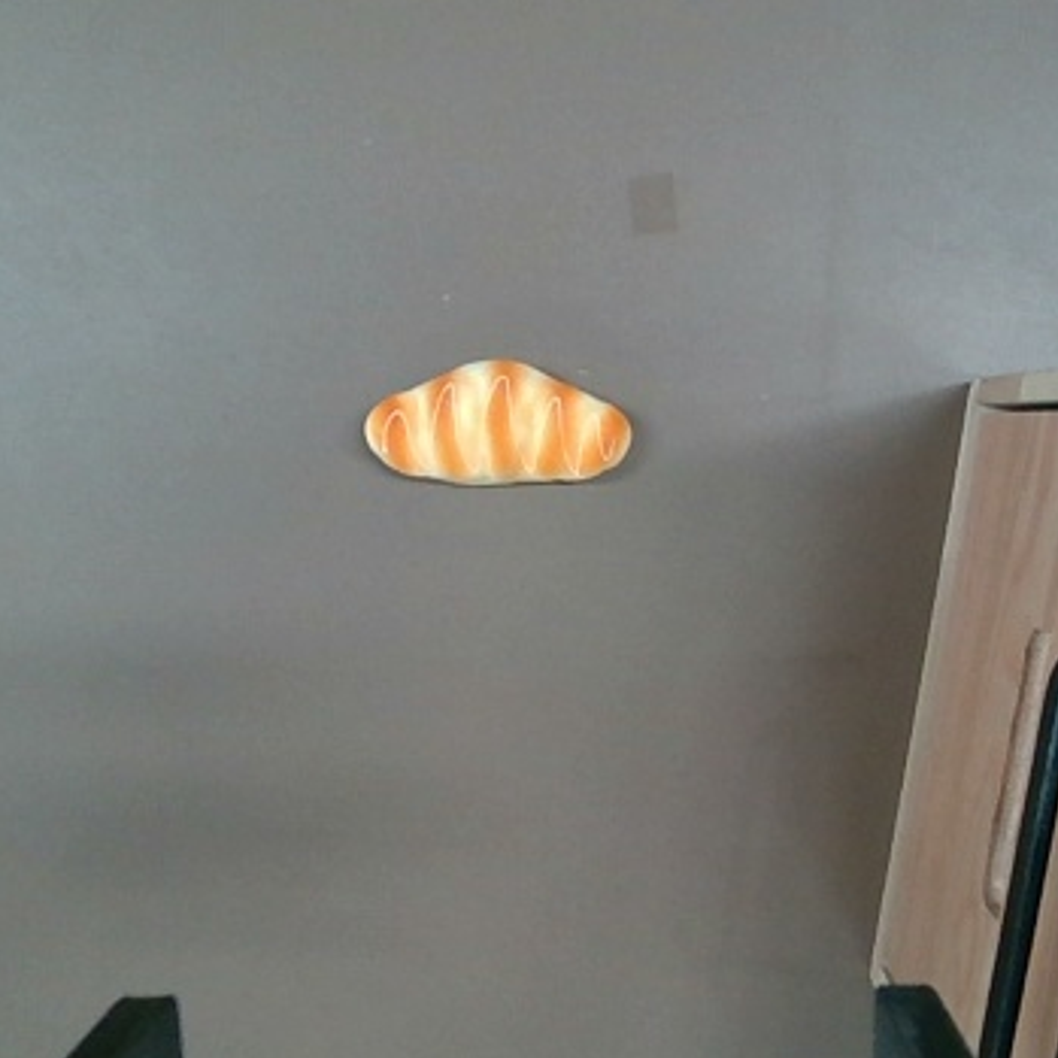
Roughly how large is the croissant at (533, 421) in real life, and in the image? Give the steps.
Physical span ≈ 13.5 cm
Edge pixels: (365, 427), (628, 418)
Span in pixels = sqrt((628 - 365)^2 + (427 - 418)^2) = 263 px
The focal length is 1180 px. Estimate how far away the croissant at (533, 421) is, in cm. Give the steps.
Distance from the camera = focal length * physical span / span in pixels = 1180 * 13.5 / 263 = 60.6 cm
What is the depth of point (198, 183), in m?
0.612
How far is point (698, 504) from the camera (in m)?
0.631
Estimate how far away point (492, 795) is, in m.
0.650
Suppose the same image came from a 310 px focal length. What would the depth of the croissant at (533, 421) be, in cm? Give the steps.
Distance from the camera = focal length * physical span / span in pixels = 310 * 13.5 / 263 = 15.9 cm
